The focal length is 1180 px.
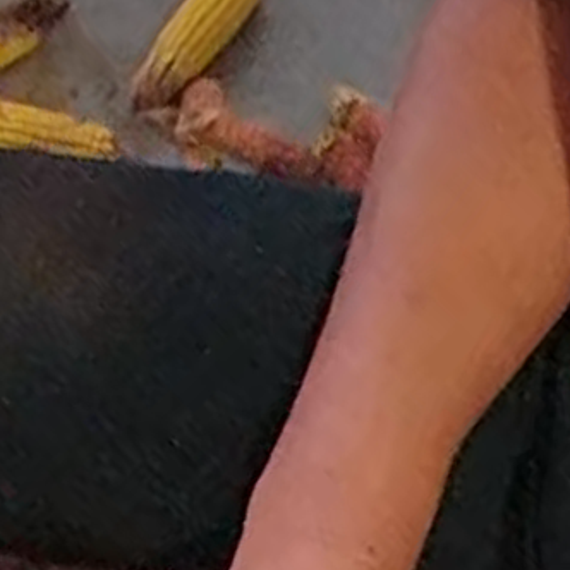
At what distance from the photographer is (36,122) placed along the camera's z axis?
0.98 metres

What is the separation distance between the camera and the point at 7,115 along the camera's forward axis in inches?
38.30

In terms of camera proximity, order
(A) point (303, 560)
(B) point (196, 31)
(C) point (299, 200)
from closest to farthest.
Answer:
(A) point (303, 560) < (C) point (299, 200) < (B) point (196, 31)

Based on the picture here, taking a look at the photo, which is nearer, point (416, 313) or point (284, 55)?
point (416, 313)

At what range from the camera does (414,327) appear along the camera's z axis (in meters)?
0.35

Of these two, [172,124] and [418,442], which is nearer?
[418,442]

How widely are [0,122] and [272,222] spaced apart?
22.9cm

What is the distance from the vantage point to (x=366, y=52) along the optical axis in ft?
3.53

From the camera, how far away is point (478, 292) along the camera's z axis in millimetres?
359

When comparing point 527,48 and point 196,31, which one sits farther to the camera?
point 196,31

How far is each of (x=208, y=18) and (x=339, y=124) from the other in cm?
16.2

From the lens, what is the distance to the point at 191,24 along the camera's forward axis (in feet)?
3.40

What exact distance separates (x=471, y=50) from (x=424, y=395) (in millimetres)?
114

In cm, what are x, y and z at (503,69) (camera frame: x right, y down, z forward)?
(6.9, -6.8, 37.0)

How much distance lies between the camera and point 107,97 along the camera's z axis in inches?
42.79

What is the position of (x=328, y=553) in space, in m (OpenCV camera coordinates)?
(0.013, 0.078, 0.341)

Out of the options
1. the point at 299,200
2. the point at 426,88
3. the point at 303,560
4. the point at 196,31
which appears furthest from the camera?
the point at 196,31

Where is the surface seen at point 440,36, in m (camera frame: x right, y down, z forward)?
(0.051, -0.082, 0.392)

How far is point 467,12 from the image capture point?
38.8 cm

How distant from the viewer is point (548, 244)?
365 millimetres

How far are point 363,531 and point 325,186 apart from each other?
2.030ft

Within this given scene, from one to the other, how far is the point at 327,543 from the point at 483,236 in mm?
104

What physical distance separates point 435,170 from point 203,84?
0.67 metres
